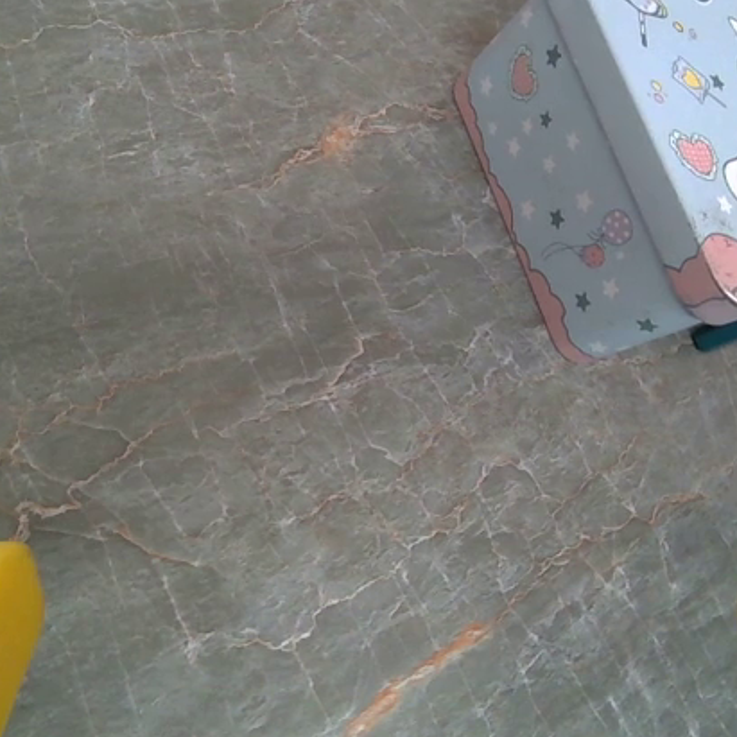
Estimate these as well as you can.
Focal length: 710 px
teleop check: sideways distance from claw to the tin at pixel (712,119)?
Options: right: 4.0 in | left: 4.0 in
right: 4.0 in
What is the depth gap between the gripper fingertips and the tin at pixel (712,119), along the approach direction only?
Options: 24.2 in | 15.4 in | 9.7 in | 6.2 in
6.2 in
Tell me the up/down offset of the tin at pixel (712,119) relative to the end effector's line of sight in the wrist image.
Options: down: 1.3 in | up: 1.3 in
up: 1.3 in
